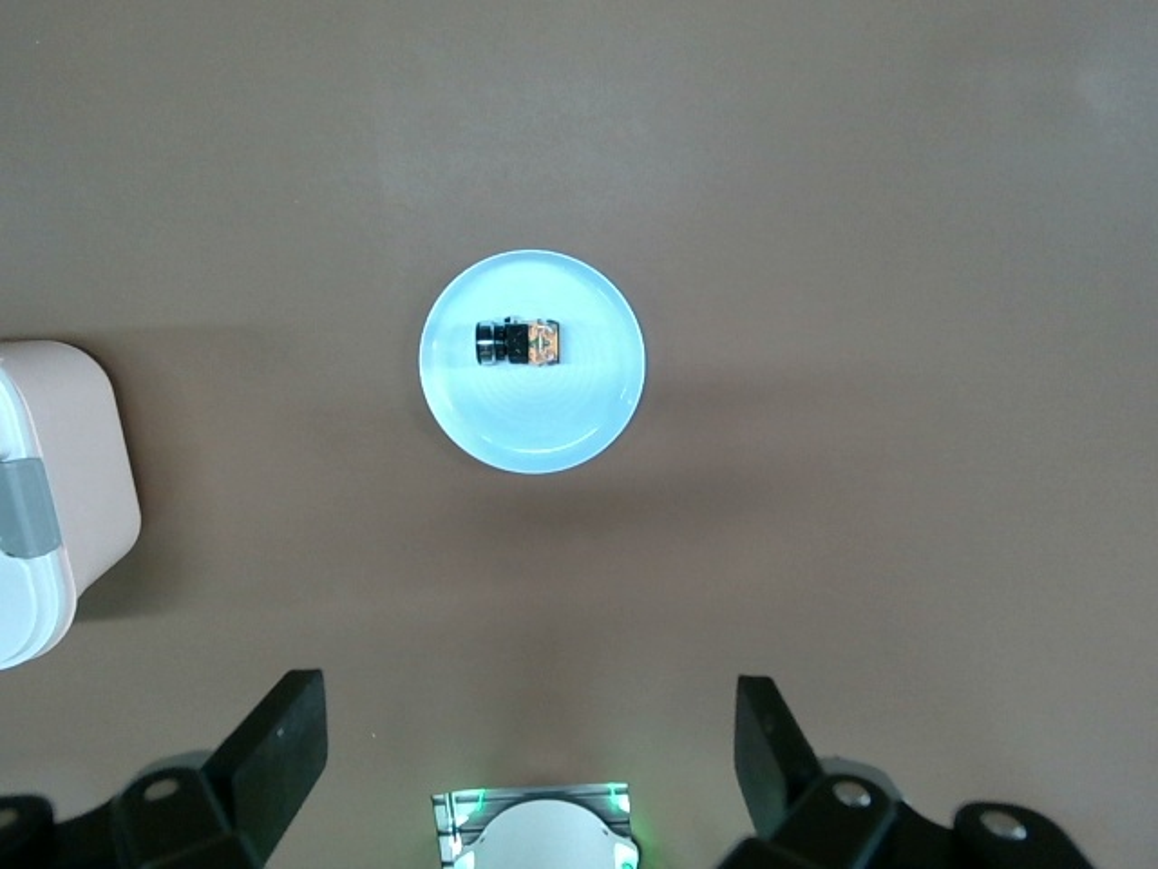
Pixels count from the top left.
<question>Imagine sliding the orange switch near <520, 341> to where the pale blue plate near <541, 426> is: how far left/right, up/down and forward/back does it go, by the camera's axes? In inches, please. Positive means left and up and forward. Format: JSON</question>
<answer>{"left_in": -0.6, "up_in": -2.6, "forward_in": 1.7}</answer>
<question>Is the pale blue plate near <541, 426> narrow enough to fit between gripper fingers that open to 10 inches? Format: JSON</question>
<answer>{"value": true}</answer>
